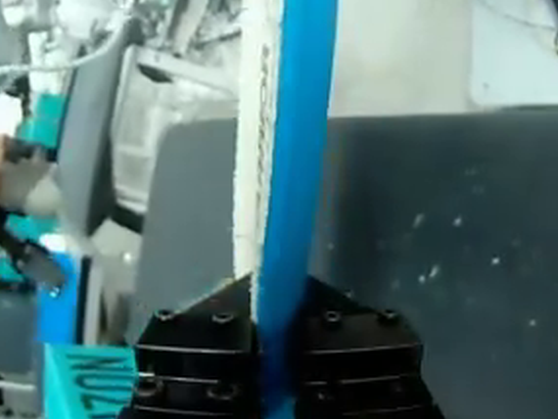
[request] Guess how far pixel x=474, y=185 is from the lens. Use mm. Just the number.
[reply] 240
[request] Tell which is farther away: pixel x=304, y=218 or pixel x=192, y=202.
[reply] pixel x=192, y=202
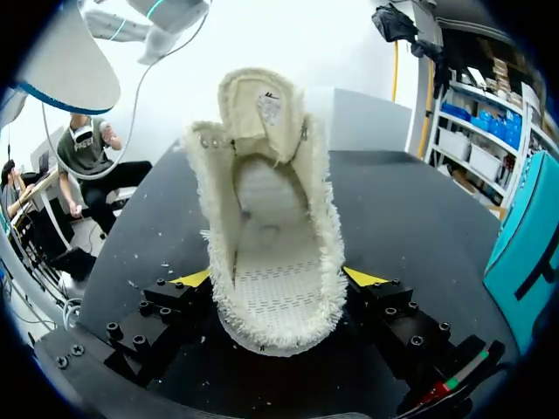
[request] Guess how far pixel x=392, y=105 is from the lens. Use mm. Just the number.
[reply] 355
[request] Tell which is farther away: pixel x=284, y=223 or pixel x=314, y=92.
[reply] pixel x=314, y=92
